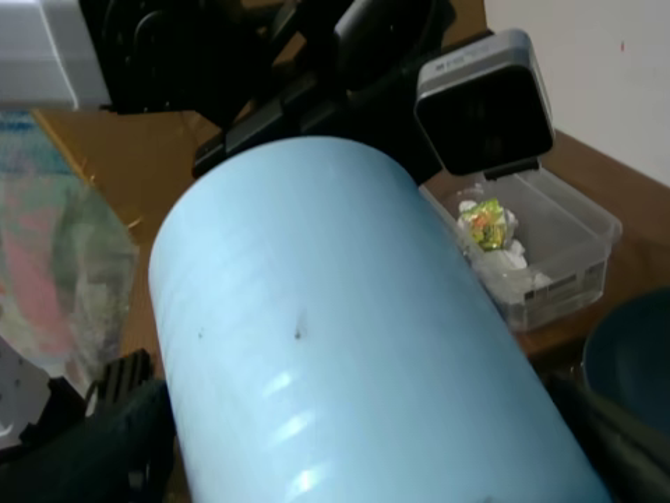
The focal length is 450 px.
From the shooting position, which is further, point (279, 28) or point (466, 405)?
point (279, 28)

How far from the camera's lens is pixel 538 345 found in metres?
0.461

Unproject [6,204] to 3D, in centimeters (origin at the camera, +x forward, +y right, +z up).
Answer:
(90.0, -64.6, 9.2)

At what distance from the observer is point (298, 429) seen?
0.225 feet

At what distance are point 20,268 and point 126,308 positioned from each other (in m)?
0.227

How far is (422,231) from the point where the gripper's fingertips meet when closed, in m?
0.042

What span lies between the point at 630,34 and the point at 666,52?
5.6cm

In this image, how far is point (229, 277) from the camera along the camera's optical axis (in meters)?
0.089

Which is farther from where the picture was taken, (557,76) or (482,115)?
(557,76)

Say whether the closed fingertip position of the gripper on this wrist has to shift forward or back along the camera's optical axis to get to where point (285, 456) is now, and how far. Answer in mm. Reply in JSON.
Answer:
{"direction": "back", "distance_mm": 28}

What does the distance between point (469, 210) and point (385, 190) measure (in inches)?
22.17

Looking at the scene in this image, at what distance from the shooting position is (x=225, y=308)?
0.085 metres

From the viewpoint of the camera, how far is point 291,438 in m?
0.068

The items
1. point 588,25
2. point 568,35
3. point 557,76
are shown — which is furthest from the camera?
point 557,76

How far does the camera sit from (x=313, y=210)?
0.094 metres

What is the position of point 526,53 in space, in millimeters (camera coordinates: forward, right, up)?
(143, 62, 64)

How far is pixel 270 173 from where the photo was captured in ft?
0.335

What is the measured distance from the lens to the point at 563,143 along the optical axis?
732 mm

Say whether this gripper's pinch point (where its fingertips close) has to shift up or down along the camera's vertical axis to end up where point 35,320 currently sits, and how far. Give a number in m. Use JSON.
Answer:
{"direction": "down", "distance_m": 0.123}

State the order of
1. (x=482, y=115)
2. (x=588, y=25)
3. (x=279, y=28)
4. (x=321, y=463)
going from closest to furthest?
(x=321, y=463) < (x=482, y=115) < (x=279, y=28) < (x=588, y=25)

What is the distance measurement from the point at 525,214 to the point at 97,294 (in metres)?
0.926

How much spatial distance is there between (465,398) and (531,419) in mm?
11

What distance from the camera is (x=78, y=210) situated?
941 mm

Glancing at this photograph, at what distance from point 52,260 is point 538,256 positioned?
957mm

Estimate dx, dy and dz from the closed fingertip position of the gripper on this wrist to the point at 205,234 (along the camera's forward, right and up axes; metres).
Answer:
(0.003, -0.030, 0.038)

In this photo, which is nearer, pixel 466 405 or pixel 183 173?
pixel 466 405

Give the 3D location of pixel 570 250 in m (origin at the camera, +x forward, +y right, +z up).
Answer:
(0.423, 0.224, 0.001)
